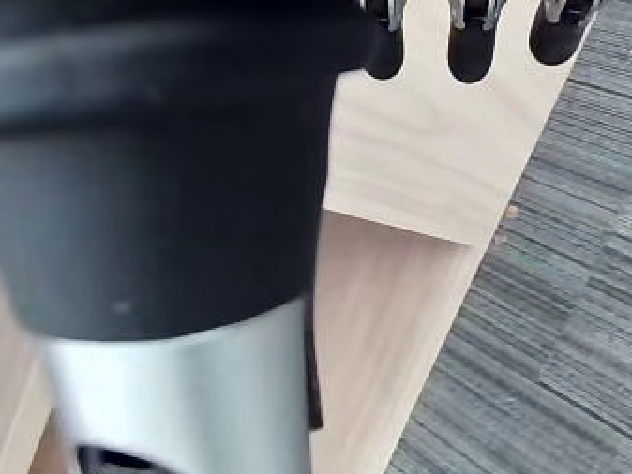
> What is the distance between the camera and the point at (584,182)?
It's about 0.575 m away.
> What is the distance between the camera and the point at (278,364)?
It's about 0.068 m away.
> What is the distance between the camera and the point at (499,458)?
It's about 0.604 m away.
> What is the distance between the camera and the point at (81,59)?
It's about 0.051 m away.
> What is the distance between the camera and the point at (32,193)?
It's about 0.059 m away.
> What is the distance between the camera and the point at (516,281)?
It's about 0.611 m away.
